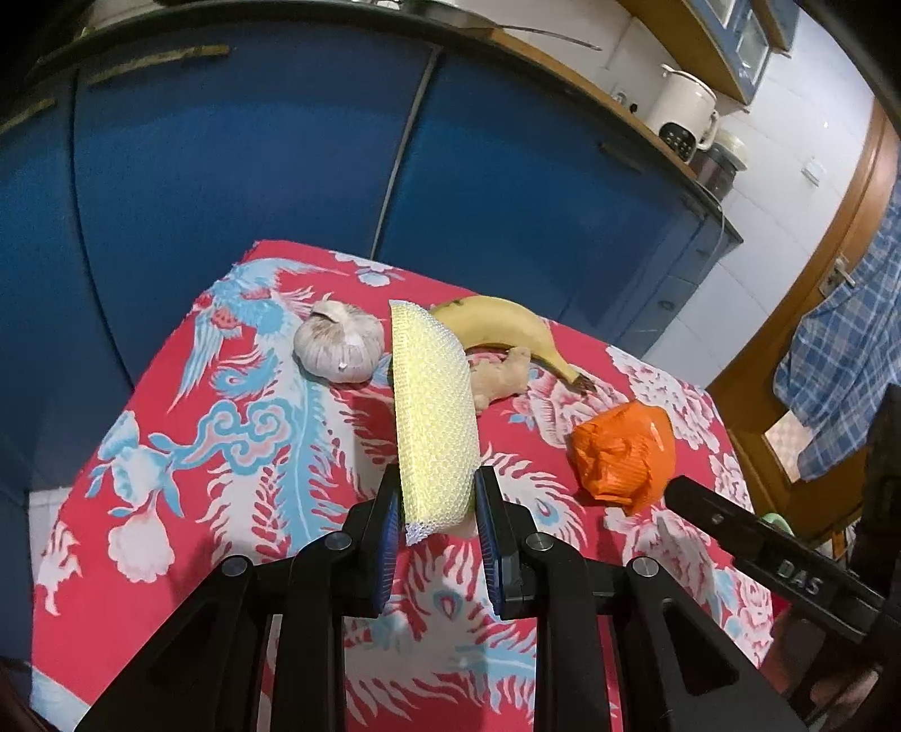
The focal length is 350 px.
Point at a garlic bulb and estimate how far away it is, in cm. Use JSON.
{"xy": [338, 349], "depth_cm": 18.4}
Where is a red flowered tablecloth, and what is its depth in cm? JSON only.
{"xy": [237, 496], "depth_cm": 14.0}
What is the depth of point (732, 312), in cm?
93.7
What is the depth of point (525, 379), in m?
0.24
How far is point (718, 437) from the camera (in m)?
0.32
